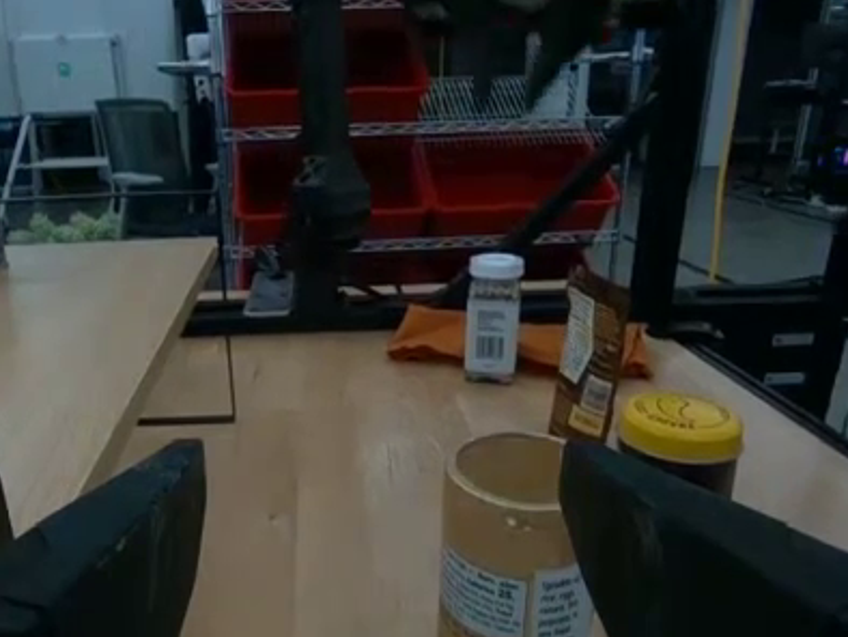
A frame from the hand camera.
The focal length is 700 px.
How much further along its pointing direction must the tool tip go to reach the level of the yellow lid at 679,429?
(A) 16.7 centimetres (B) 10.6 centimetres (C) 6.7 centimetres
A
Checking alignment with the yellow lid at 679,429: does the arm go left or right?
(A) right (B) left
A
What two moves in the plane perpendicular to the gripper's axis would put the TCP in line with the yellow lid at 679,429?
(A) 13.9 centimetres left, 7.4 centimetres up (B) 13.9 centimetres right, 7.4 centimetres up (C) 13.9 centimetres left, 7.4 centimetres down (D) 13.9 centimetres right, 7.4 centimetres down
D
